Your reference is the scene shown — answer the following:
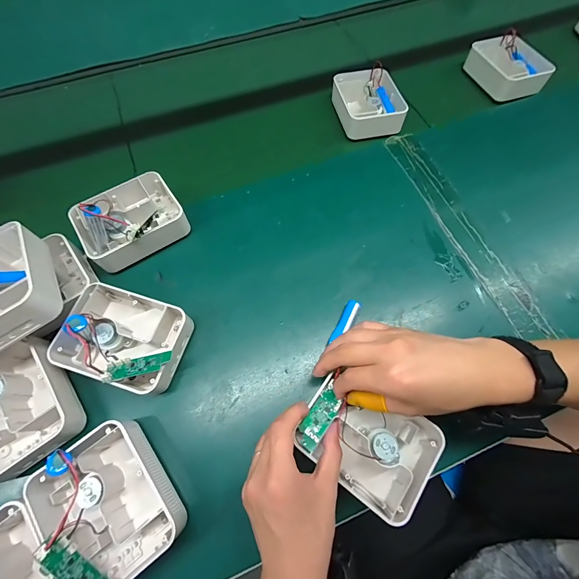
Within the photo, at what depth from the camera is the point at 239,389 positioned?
357 millimetres

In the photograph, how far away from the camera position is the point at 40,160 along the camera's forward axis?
1.662ft

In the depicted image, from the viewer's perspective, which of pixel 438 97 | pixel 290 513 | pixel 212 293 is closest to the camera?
pixel 290 513

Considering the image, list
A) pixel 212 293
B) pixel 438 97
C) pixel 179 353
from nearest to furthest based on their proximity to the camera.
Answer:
pixel 179 353, pixel 212 293, pixel 438 97

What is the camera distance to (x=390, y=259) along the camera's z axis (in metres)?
0.420

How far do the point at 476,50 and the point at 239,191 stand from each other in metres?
0.519

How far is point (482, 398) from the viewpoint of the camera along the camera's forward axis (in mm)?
249

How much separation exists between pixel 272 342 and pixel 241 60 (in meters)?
0.720

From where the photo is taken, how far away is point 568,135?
1.565 feet

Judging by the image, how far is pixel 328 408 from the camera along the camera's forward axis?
0.310m

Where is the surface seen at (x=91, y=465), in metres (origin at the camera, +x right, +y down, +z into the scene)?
(-0.204, 0.181, 0.313)

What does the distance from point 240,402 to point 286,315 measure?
0.385ft

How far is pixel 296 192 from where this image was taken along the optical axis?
0.461 meters

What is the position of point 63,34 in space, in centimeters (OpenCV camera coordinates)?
(-48.9, -55.3, 65.7)

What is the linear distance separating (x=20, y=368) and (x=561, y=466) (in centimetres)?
72.7

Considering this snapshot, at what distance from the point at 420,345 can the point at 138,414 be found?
31.0 cm

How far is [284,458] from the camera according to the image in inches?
9.98

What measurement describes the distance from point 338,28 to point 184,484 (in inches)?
34.66

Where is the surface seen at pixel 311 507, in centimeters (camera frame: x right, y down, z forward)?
(1.8, 17.9, 24.8)

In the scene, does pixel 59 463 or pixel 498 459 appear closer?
pixel 59 463

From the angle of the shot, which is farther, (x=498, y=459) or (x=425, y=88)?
(x=425, y=88)

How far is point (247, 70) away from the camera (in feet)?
2.454
